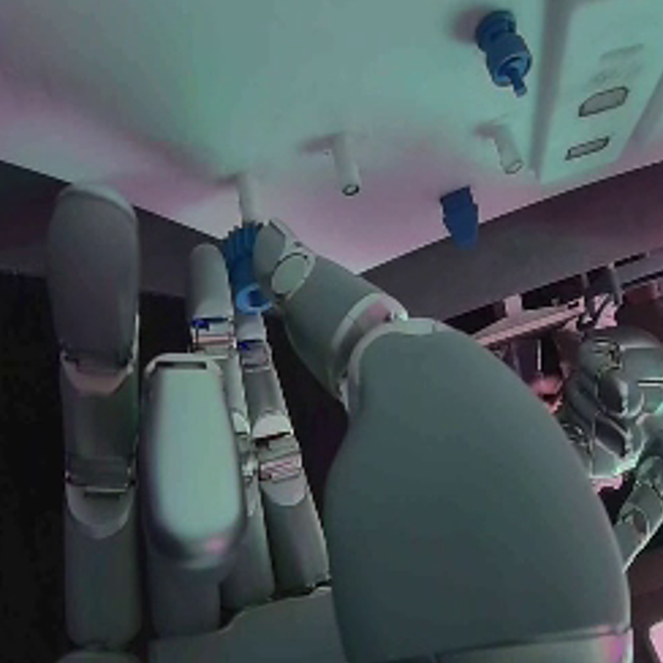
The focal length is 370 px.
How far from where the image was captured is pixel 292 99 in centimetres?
11.2

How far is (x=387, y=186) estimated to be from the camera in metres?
0.18

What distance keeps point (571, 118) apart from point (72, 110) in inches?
7.30

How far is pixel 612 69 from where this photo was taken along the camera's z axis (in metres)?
0.10

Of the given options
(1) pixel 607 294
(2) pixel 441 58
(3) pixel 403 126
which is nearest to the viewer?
(2) pixel 441 58

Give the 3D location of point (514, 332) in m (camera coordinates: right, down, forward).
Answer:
(0.782, -0.007, 1.454)

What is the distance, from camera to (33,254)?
143mm

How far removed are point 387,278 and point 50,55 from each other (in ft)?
0.97

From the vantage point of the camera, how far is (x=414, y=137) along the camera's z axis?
0.15 m

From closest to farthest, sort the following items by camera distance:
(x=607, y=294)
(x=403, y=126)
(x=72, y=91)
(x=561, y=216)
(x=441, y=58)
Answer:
1. (x=72, y=91)
2. (x=441, y=58)
3. (x=403, y=126)
4. (x=561, y=216)
5. (x=607, y=294)

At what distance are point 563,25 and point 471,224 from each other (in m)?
0.11

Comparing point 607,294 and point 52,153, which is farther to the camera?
point 607,294

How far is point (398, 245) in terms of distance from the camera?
0.853 feet

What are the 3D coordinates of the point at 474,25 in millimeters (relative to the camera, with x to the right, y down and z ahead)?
(44, -78, 96)

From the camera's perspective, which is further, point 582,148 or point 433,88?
point 582,148

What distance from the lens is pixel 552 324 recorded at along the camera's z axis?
1.36 meters

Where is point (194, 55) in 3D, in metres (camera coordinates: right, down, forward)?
(-0.037, -0.061, 0.087)

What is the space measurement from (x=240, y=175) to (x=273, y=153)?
15 millimetres

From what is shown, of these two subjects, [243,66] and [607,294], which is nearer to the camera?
[243,66]

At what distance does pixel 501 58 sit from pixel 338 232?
133 mm

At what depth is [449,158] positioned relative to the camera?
6.59 inches

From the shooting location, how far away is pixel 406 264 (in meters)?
0.32
